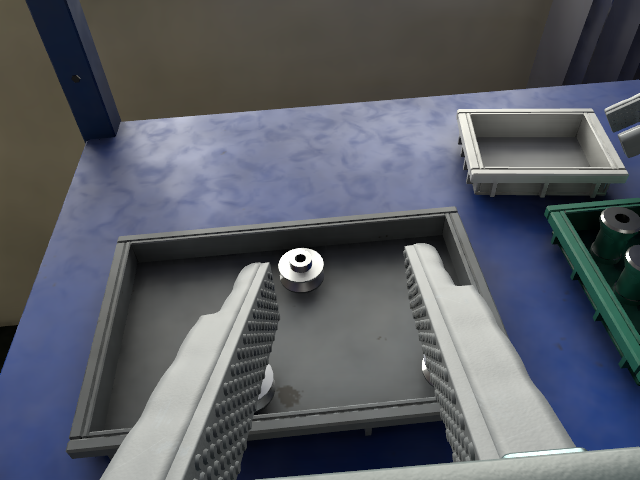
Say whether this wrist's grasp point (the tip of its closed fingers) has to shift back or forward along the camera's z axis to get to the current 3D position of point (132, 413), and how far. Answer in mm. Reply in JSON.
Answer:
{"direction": "forward", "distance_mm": 190}

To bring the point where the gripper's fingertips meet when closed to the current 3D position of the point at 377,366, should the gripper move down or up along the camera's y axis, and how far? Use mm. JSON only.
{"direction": "down", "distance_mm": 82}

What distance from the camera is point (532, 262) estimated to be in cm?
49.2

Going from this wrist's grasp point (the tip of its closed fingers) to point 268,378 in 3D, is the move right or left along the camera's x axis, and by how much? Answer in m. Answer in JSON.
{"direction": "left", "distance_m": 0.046}

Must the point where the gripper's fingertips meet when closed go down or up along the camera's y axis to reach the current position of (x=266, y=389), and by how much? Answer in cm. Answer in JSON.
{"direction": "down", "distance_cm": 9.2}

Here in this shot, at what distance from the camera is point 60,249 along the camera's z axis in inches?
20.76

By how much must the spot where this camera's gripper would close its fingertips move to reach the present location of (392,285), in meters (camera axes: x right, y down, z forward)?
(0.056, 0.024, 0.267)

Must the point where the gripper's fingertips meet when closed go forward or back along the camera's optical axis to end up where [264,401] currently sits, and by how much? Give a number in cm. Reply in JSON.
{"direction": "forward", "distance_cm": 18.9}

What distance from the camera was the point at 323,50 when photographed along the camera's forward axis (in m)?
1.174

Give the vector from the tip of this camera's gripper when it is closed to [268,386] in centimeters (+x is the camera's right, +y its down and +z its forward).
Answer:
(-4.5, 9.0, 18.4)

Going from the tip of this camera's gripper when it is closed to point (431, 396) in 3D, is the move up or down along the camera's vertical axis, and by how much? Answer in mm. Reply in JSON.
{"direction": "down", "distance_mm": 99}

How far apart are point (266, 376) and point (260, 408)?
0.076 ft

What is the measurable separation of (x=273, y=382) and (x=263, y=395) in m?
0.023

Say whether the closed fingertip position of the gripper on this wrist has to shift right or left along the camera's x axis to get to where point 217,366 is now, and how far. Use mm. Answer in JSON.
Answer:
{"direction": "left", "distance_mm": 33}

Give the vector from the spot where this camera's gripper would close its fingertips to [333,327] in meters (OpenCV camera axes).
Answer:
(0.003, 0.056, 0.238)

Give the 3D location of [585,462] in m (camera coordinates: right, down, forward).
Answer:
(0.035, 0.029, 0.071)

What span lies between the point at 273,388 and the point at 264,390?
16 millimetres

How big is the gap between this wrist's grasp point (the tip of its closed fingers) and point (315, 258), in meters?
0.272

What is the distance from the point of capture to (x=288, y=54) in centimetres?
117.3

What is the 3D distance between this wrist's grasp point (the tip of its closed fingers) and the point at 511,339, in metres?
0.278
